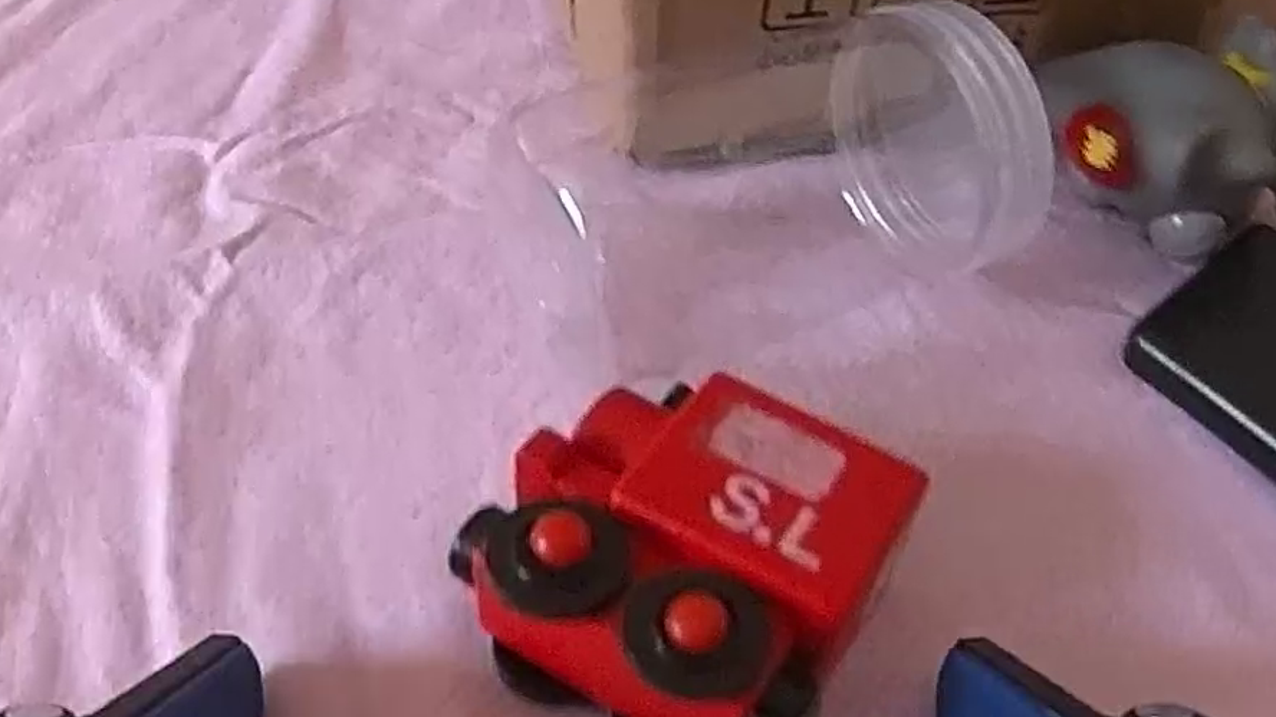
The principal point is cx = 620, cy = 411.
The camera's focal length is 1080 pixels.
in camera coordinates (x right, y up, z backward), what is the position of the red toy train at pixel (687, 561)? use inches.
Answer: (0.4, -0.8, -5.3)
